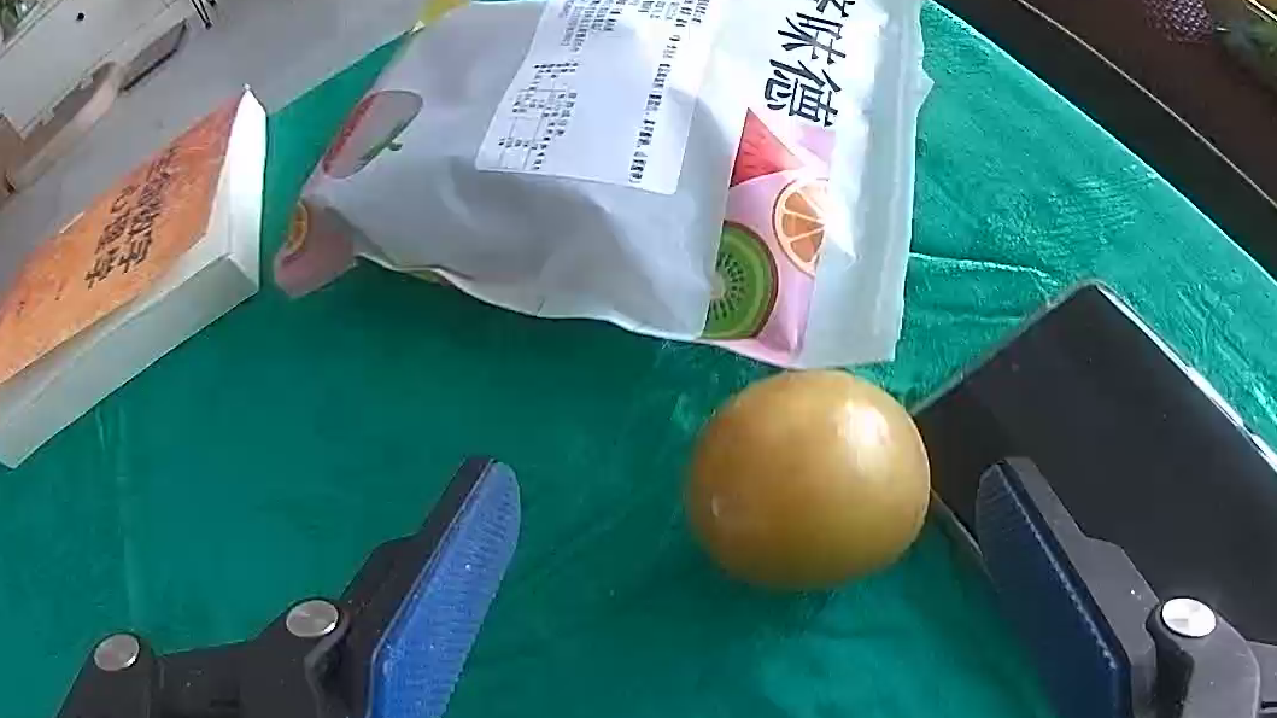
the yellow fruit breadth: 4.9 centimetres
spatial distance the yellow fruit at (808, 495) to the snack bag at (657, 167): 10.1 centimetres
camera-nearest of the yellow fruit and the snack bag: the yellow fruit
